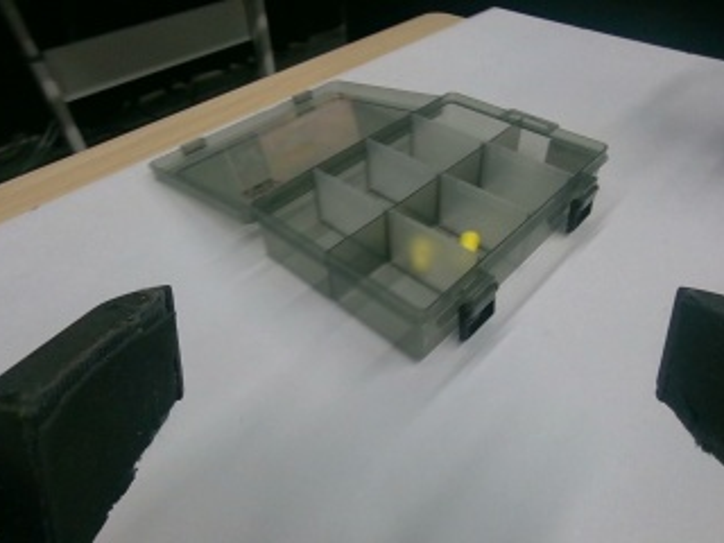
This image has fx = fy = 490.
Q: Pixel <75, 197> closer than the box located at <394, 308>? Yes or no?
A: no
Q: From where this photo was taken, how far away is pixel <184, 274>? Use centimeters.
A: 30.8
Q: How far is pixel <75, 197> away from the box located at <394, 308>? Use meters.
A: 0.278
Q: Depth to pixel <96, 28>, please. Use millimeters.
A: 1651
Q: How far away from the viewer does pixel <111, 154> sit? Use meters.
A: 0.439
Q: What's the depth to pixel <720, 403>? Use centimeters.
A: 7.5
